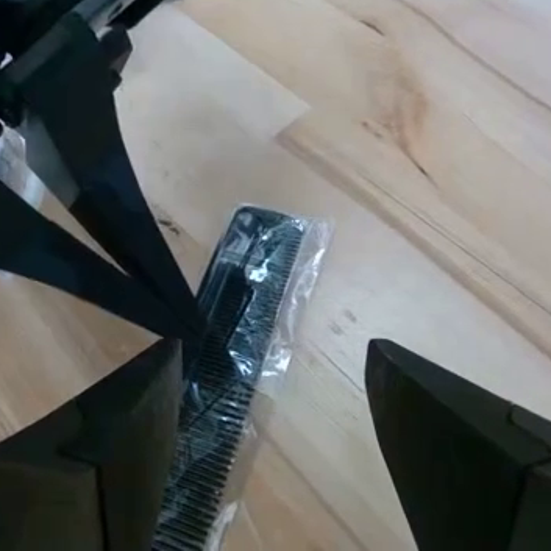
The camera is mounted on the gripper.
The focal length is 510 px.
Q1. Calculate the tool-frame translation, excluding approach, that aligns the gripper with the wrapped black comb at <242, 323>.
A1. It's 0.5 cm to the left and 2.0 cm down in the gripper's frame.

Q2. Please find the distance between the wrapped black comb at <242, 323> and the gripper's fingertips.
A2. 6.1 cm, roughly.

